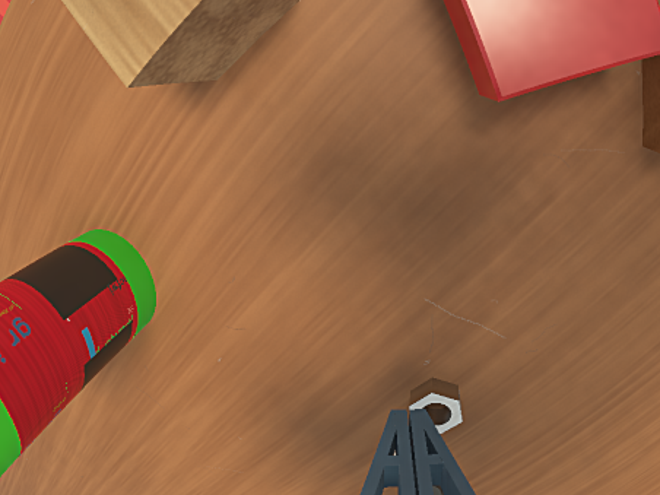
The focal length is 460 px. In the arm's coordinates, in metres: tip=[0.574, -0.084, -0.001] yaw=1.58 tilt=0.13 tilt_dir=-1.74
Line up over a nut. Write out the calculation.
Nut: at (438, 394)
Where the gripper would land: (415, 333)
Error right in the picture ≈ 0.010 m
Error up in the picture ≈ -0.021 m
Picture right, in the arm's axes = (cos(yaw), sin(yaw)) = (cos(1.58), sin(1.58)) = (-0.009, 1.000)
Picture up, in the arm's axes = (-sin(yaw), cos(yaw)) = (-1.000, -0.009)
Move = error right × picture right + error up × picture up = 0.010 × (-0.009, 1.000) + (-0.021) × (-1.000, -0.009) = (0.021, 0.010) m
Goal = tip + move = (0.574, -0.084) + (0.021, 0.010) = (0.595, -0.074) m
Distance to move = √(0.021² + 0.010²) = 0.023 m
Lined up already (within 0.02 m)? 0.023 ≥ 0.02, so no
